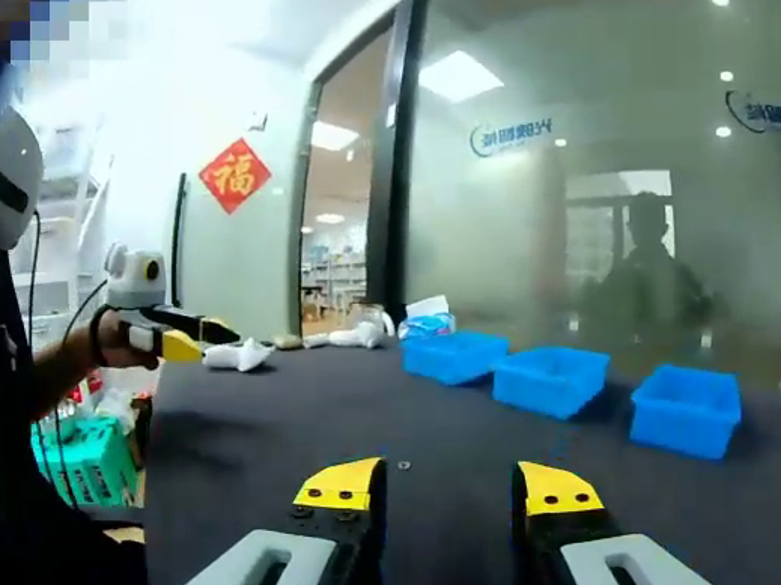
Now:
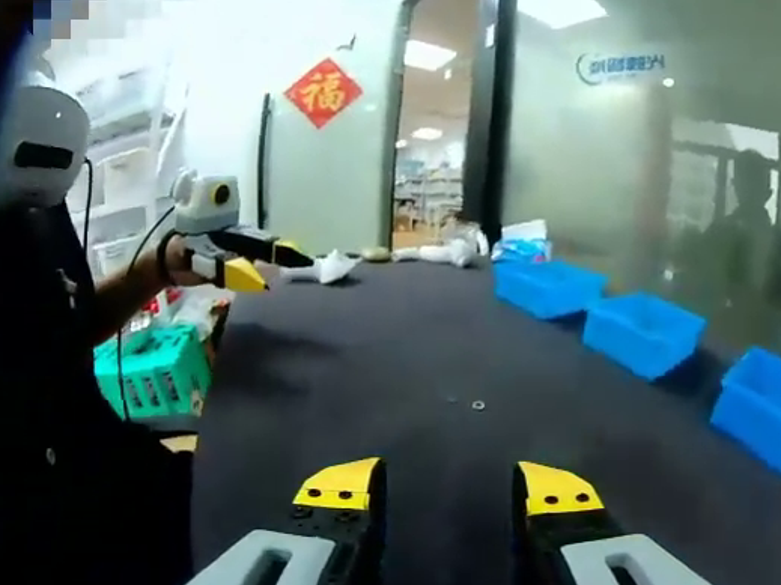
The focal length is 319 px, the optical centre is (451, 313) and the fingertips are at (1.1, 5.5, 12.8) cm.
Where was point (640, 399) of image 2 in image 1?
[557, 436]
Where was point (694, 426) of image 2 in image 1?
[616, 446]
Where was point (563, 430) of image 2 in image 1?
[490, 474]
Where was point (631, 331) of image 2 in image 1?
[539, 380]
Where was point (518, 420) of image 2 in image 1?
[445, 472]
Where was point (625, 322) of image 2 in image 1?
[533, 373]
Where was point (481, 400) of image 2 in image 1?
[406, 461]
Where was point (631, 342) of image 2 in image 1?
[540, 390]
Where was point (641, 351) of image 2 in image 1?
[551, 395]
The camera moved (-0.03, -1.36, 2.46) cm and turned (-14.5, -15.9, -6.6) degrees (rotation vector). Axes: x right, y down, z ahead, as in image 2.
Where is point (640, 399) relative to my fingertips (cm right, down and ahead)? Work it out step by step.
Same point in image 1: (557, 436)
Lens distortion: significant, but it mostly cancels in the depth
Corrected for the turn = (557, 436) rotated by (14.5, 15.9, 6.6) degrees = (644, 377)
Disparity in y = 377 - 399 = -22 px
Pixels from centre = 377 - 313 = 64 px
Depth = (focal length · move down - pixels from centre · move ahead) / disparity = (319 · (-1.36) - 64 · 2.46) / (-22) = (-433.84 - 157.44) / (-22) = -591.28 / (-22) = 26.9 cm
Right of the camera ≈ 18.8 cm
Down from the camera ≈ 8.5 cm
Offset = (right, down, depth) - fingertips = (18.8, 8.5, 26.9) - (1.1, 5.5, 12.8) = (17.7, 3.0, 14.1) cm
Between the fingers? no
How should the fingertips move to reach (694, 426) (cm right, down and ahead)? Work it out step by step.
Same point in image 1: (616, 446)
Lens distortion: too large to triangulate
Depth by eye ≈ 21.9 cm
Right of the camera ≈ 22.6 cm
Down from the camera ≈ 10.5 cm
Offset = (right, down, depth) - fingertips = (22.6, 10.5, 21.9) - (1.1, 5.5, 12.8) = (21.5, 5.0, 9.1) cm
Between the fingers? no
